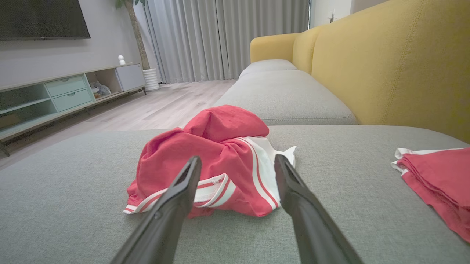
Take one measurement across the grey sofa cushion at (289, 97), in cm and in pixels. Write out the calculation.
Actual size: about 49.9 cm
Endpoints: (220, 98), (336, 97)
Size in pixels = sqrt((336 - 220)^2 + (98 - 97)^2) = 116 px
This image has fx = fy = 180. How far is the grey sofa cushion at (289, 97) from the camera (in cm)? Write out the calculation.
Distance from the camera = focal length * actual size / size in pixels = 180 * 49.9 / 116 = 77.4 cm
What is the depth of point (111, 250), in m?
0.197
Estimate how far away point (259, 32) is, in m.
3.191
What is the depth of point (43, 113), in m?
1.738
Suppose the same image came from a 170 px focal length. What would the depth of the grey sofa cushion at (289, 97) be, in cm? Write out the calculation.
Distance from the camera = focal length * actual size / size in pixels = 170 * 49.9 / 116 = 73.1 cm
